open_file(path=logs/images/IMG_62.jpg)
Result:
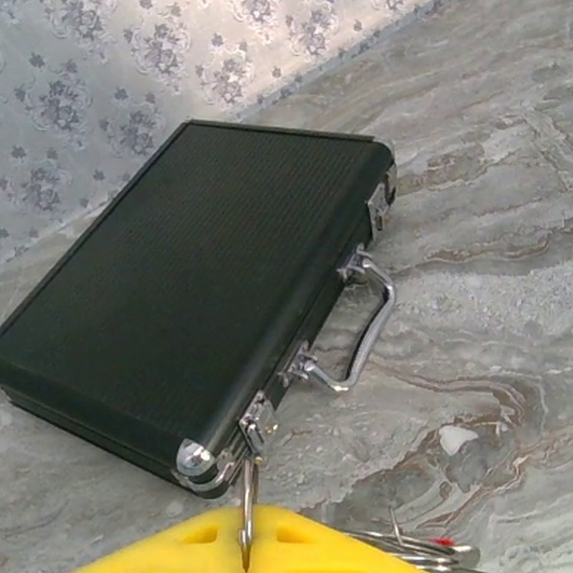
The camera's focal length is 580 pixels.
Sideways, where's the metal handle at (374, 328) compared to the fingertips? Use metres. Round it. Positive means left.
-0.09
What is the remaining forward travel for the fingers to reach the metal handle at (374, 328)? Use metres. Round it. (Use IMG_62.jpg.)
0.29
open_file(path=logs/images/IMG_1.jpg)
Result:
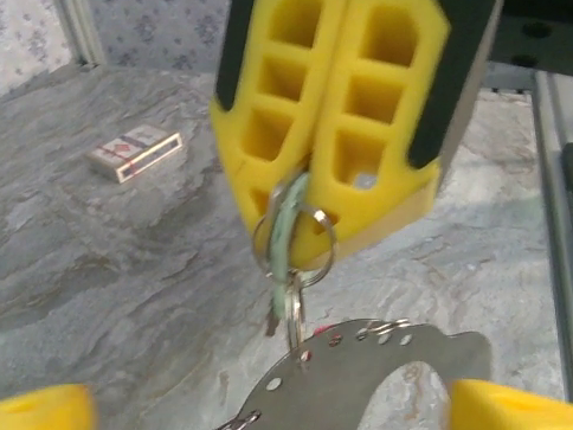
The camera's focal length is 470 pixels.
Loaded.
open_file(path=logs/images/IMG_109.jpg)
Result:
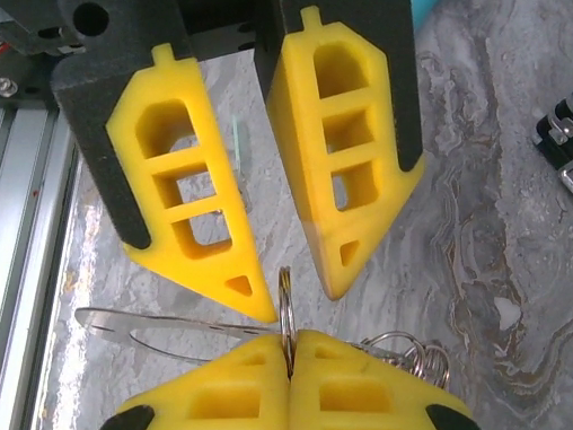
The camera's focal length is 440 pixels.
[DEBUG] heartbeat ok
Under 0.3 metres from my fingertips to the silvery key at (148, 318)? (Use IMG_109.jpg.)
Yes
